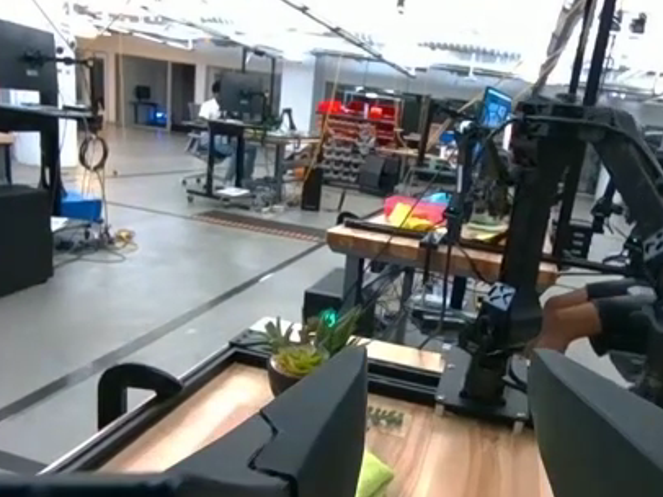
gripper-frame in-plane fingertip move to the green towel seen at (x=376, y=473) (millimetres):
44 left, then 294 down
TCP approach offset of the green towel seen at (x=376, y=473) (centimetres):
32.3
